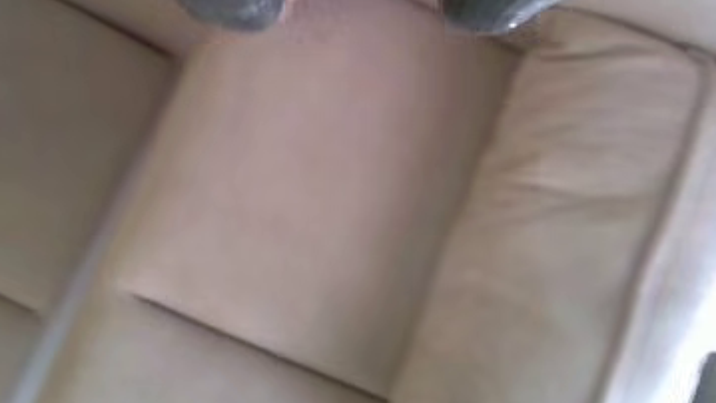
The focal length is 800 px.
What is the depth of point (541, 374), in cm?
76.6
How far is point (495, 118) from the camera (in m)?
0.874
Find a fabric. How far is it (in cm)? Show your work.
Location: (601, 234)
Edges: (447, 244), (704, 342)
Size in pixels = √((704 − 447)² + (342 − 244)²) = 275 px
True size ≈ 26.8 cm
Depth = focal length × true size / size in pixels = 800 × 26.8 / 275 = 78.0 cm
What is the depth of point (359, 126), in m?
0.849
